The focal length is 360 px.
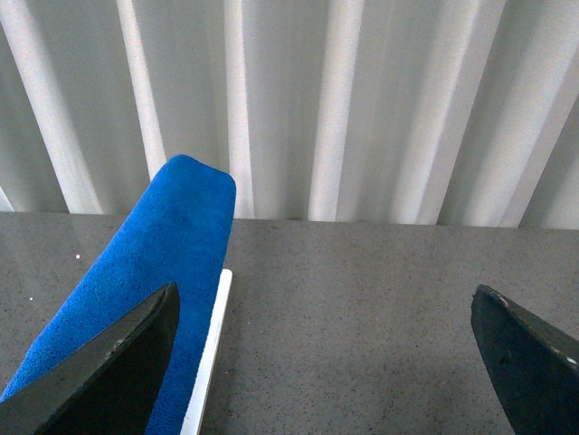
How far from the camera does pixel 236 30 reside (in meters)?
0.487

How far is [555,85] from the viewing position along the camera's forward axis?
1.684ft

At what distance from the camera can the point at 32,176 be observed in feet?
2.158

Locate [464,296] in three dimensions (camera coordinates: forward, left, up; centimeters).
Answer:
(50.4, -24.6, -10.4)

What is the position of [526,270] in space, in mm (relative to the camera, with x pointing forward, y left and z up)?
(563, -373, -75)

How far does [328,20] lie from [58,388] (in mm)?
548

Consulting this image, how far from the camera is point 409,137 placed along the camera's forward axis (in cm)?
61.4

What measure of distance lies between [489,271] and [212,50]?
54.6 cm

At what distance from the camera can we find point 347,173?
621 millimetres

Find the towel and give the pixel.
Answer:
[155, 263]

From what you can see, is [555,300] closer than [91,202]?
Yes

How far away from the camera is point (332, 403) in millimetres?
360

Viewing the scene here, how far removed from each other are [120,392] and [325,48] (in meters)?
0.544

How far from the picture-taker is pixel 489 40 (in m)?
0.501

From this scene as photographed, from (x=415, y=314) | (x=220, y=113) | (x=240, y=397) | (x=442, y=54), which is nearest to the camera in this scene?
(x=240, y=397)

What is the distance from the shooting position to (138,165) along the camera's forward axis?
64.8 cm

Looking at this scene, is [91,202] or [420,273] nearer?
[420,273]

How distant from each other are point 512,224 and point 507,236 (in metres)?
0.038
